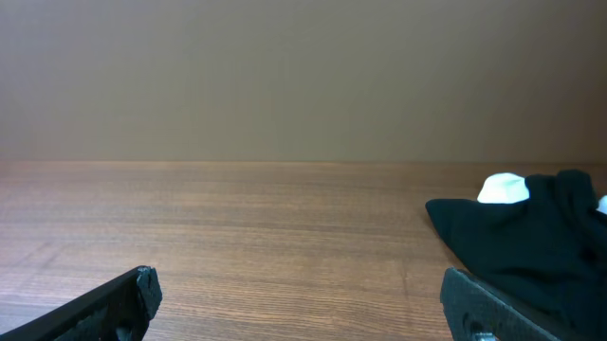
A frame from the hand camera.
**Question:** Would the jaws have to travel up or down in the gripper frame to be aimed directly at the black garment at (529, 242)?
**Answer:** Down

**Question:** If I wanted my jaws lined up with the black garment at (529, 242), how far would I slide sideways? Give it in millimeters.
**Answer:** Right 266 millimeters

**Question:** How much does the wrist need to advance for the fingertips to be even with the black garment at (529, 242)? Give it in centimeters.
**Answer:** 21.9 centimeters

